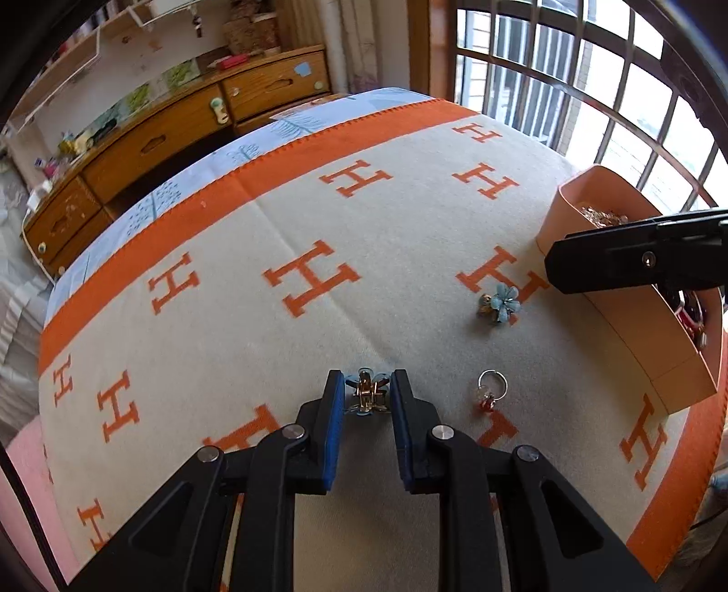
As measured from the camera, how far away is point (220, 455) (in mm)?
64

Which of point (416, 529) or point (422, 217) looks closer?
point (416, 529)

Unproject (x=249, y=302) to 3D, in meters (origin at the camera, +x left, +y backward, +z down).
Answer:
(0.071, -0.165, -0.004)

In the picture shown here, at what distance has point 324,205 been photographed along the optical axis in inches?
8.07

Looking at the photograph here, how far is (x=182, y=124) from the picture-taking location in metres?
0.551

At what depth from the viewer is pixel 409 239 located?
0.588 feet

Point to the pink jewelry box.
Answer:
(637,328)

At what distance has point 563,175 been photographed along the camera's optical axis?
0.216 m

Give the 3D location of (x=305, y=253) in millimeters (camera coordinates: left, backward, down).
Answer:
(37, -180, -36)

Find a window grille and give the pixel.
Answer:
(592, 91)

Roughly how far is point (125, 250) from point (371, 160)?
27.3 centimetres

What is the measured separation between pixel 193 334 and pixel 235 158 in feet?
0.780

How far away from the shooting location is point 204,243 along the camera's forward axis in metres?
0.199

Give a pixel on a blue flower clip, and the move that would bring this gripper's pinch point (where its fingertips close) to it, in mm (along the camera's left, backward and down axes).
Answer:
[501,304], offset (-74, -6, -37)

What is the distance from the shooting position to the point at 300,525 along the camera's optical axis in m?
0.100

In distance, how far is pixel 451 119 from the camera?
28.2 cm

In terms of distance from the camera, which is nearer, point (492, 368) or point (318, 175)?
point (492, 368)

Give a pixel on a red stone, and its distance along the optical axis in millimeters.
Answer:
(490,390), 126 millimeters

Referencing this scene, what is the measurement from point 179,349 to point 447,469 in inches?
6.55

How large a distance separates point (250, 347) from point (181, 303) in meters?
0.074
